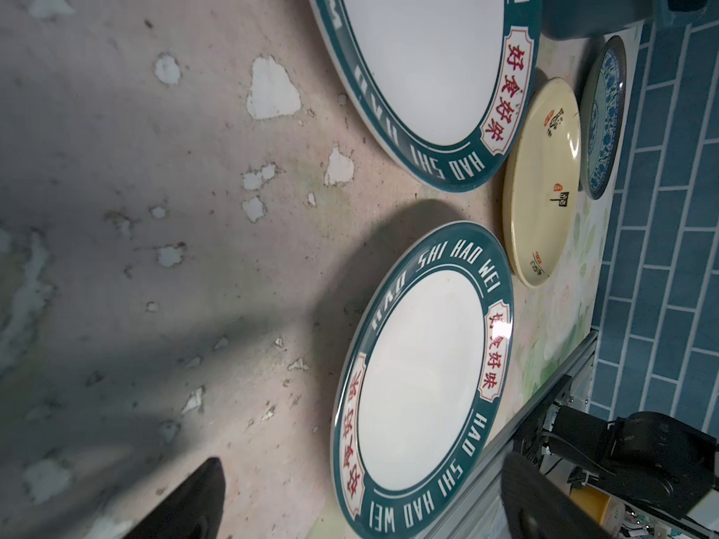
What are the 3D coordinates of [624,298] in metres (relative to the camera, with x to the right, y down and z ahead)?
(0.510, 0.053, 0.576)

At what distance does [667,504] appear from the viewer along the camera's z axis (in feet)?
0.917

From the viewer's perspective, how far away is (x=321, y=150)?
124 mm

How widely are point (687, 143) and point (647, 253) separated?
0.170 metres

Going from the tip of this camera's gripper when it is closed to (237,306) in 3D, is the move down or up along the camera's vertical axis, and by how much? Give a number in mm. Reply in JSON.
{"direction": "up", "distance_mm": 46}

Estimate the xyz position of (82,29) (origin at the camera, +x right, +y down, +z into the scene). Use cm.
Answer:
(-6.6, -5.3, 7.7)

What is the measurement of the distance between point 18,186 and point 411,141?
5.09 inches

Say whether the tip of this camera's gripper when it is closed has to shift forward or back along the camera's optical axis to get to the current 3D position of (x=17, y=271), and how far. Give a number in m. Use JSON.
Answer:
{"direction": "back", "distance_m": 0.018}

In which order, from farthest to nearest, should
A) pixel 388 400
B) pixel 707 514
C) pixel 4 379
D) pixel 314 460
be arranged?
pixel 707 514 > pixel 388 400 > pixel 314 460 > pixel 4 379

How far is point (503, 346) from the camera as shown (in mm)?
240

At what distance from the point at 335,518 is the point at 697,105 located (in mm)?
743

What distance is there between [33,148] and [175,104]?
34 millimetres

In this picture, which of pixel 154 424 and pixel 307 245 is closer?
pixel 154 424

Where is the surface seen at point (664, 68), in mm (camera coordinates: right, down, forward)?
(502, -306, 524)

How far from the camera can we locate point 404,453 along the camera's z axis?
0.600ft

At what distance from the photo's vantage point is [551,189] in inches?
11.70

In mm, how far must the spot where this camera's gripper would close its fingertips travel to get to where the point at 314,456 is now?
60

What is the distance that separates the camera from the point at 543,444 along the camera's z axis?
374 mm

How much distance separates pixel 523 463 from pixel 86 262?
129 millimetres

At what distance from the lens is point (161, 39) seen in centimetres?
8.8

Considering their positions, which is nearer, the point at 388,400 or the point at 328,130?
the point at 328,130

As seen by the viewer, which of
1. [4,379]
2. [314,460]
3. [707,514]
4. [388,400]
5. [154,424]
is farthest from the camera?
[707,514]

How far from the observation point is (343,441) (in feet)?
0.421

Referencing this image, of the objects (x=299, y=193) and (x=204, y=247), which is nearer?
(x=204, y=247)

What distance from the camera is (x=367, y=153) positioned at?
14.0cm

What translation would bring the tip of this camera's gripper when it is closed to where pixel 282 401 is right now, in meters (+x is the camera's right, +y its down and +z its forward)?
(-0.032, -0.006, 0.034)

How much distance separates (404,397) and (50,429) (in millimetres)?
153
